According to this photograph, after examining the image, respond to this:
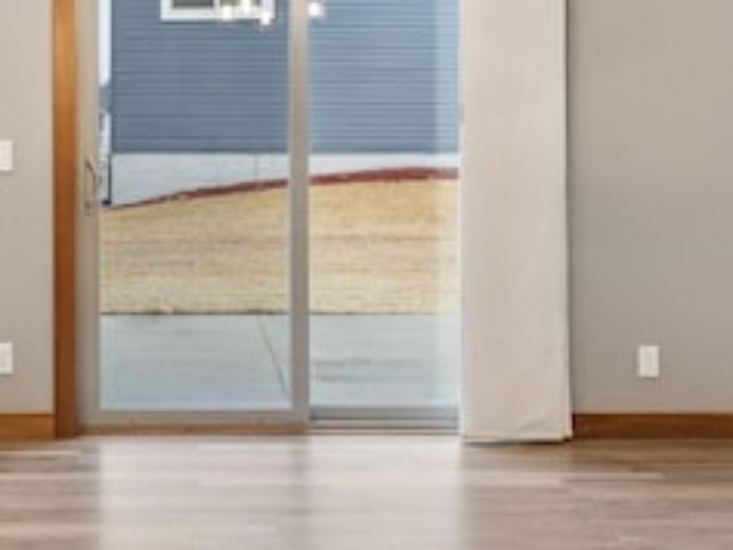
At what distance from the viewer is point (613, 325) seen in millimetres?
4719

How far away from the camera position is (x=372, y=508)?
3702 mm

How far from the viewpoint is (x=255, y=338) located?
184 inches

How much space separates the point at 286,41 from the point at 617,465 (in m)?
2.03

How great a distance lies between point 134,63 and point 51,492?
1748mm

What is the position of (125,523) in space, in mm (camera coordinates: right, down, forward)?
(-741, 756, 3448)

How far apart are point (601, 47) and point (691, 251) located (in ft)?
2.91

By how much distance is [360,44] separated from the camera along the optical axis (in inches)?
181

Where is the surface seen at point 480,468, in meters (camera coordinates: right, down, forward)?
(0.39, 0.68, 4.23)

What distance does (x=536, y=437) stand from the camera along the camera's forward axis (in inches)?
181

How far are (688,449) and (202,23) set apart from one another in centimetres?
250

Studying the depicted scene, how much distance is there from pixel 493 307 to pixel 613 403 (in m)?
0.63

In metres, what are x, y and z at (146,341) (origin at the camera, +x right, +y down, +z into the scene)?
(-0.91, 0.27, 4.60)

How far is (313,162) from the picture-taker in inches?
181

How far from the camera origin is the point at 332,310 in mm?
4739

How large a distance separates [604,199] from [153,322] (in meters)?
1.88

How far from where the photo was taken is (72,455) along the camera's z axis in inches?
165

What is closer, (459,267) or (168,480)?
(168,480)

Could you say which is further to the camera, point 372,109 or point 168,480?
point 372,109

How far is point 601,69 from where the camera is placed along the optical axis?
4611mm
